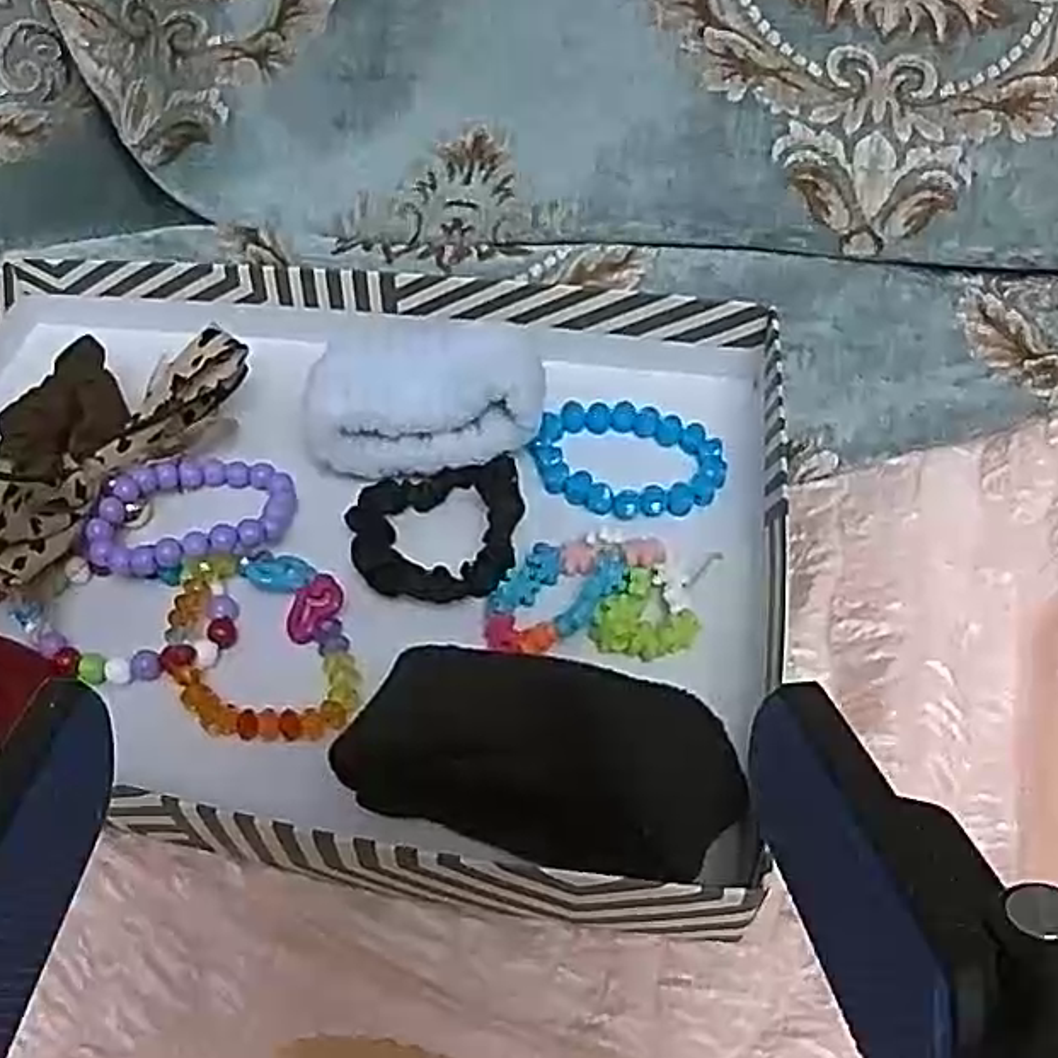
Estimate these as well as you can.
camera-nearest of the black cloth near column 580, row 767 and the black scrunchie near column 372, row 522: The black cloth
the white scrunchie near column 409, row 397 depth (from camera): 355 mm
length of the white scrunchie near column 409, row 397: 81 mm
